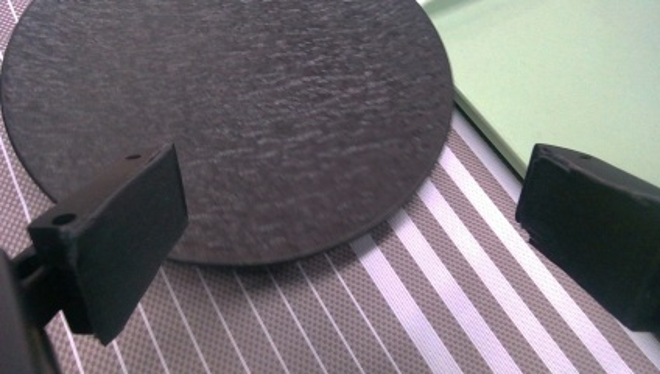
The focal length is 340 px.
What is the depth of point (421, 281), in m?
0.153
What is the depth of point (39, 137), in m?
0.137
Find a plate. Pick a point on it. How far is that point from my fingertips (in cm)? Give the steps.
Where the fingertips would meet: pixel (345, 172), depth ≈ 10.8 cm
Plate: pixel (234, 117), depth ≈ 16.8 cm
Ahead = object depth − fingertip depth = 16.8 − 10.8 = 6.0 cm
Right of the fingertips ≈ -5.3 cm
Down from the fingertips ≈ -3.0 cm
Total distance = √(ahead² + right² + down²) = √(6.0² + (-5.3)² + (-3.0)²) = 8.5 cm
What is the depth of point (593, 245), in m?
0.071
